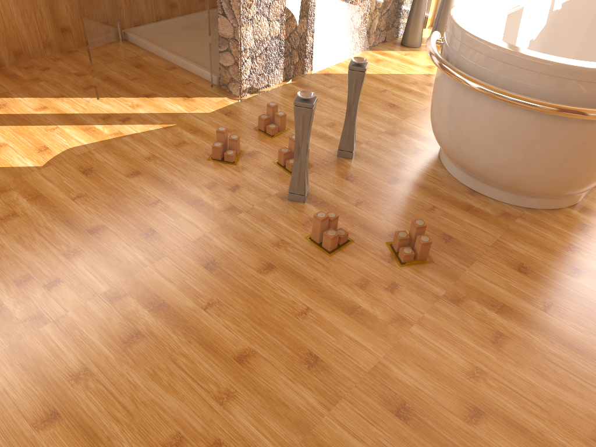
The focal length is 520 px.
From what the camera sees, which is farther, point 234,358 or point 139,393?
point 234,358

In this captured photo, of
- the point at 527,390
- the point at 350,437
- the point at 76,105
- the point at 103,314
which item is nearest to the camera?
the point at 350,437

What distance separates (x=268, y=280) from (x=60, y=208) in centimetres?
92

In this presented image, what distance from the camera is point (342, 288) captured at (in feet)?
6.00

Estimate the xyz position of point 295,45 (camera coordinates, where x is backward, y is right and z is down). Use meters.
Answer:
(-3.04, -0.02, -1.05)

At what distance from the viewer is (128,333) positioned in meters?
1.62

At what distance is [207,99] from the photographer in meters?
2.91

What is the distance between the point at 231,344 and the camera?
5.29 feet

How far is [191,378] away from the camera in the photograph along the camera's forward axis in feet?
4.95

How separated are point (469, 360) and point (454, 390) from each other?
0.13 metres

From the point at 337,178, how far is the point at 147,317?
1094mm

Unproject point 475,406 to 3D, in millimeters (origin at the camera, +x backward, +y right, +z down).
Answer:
(-1497, 516, 531)

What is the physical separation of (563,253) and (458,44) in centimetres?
93

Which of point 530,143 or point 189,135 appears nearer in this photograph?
point 530,143

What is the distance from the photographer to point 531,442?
4.66 feet

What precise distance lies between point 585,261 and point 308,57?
6.42 feet

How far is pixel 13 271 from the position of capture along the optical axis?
5.89 ft

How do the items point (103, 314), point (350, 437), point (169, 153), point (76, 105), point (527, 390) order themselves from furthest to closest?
point (76, 105) > point (169, 153) > point (103, 314) > point (527, 390) > point (350, 437)

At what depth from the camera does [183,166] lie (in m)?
2.37

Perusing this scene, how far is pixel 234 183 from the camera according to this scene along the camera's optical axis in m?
2.29

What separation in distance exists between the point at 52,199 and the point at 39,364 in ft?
2.72

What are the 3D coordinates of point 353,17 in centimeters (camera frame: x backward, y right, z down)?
(-333, 36, -133)

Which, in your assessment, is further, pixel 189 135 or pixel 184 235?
pixel 189 135
